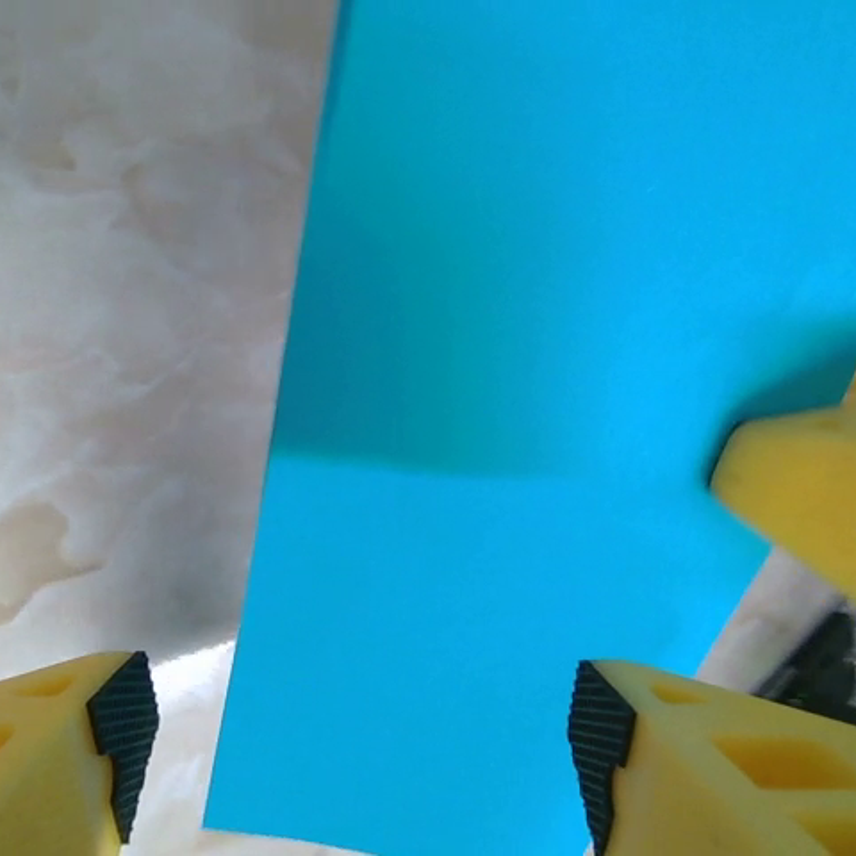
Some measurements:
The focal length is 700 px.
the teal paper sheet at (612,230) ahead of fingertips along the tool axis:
0.043 metres.
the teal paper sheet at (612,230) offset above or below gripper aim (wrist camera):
0.053 metres up.
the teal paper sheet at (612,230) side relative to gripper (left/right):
Right.
